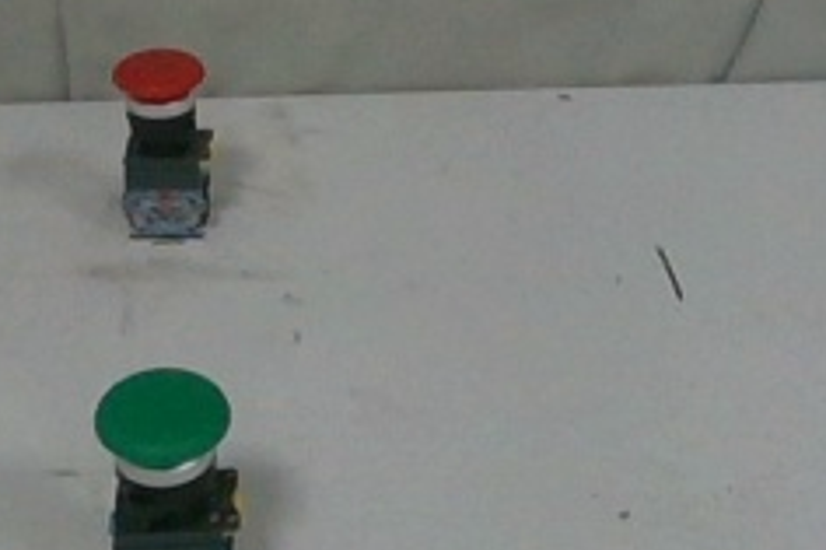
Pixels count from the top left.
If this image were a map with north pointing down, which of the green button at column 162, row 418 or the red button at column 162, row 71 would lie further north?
The green button.
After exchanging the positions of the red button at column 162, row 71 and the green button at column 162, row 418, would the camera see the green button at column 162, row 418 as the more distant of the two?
Yes.
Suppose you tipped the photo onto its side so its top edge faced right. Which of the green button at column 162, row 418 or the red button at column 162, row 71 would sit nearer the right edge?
The red button.
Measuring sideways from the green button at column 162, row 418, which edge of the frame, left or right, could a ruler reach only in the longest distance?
Right.
